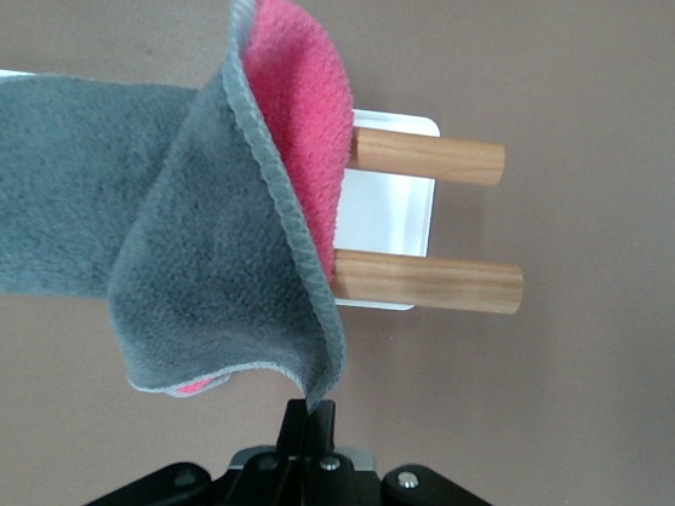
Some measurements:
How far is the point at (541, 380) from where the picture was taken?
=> 0.273 m from the camera.
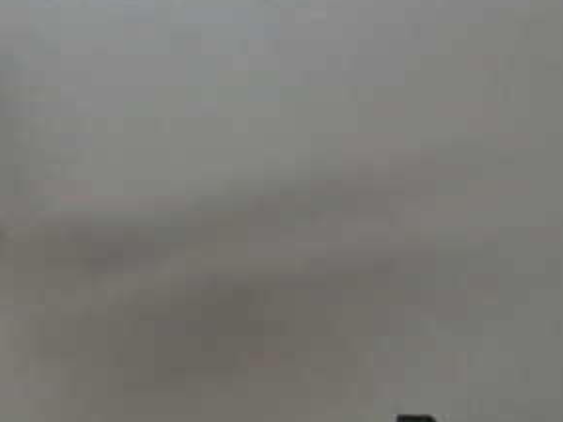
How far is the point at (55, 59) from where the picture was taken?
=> 0.543 m from the camera.
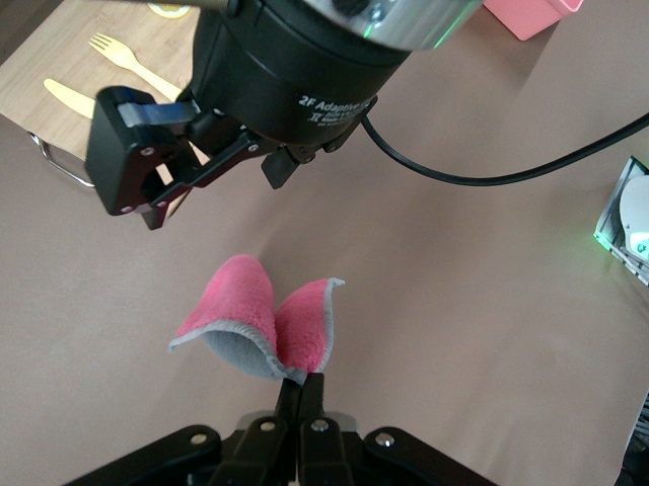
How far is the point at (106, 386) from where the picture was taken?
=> 0.471 m from the camera.
